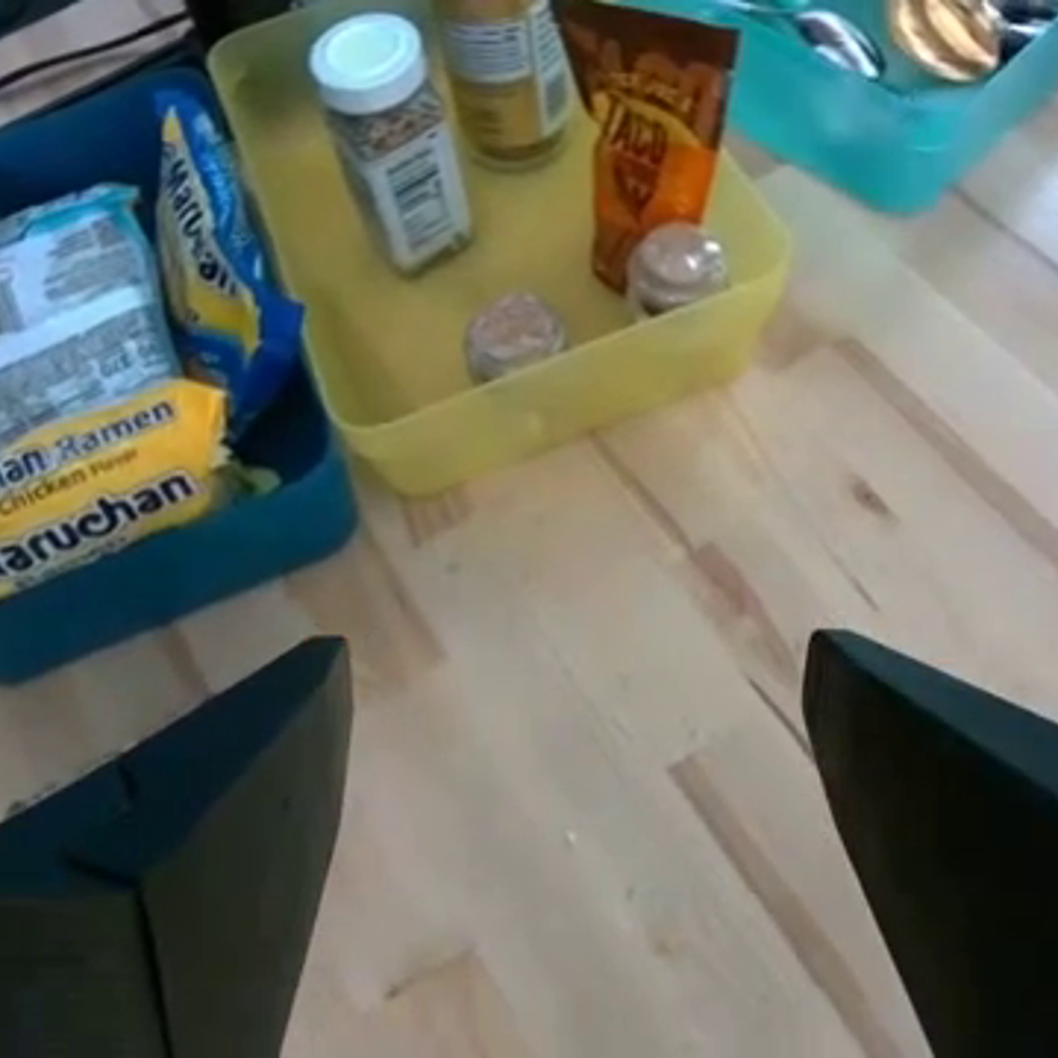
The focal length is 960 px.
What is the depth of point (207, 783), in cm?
7.1
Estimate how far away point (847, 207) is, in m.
0.447
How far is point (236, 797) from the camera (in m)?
0.071
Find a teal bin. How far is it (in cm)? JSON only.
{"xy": [889, 133], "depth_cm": 40.3}
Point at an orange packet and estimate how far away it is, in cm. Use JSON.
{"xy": [653, 60], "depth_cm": 35.1}
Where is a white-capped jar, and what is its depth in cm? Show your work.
Position in the image: (386, 116)
Opposite edges: (342, 158), (448, 123)
Size in the image = sqrt((448 - 342)^2 + (158 - 123)^2) = 112 px
Physical size ≈ 4.7 cm
Depth = focal length * physical size / size in the image = 960 * 4.7 / 112 = 40.3 cm
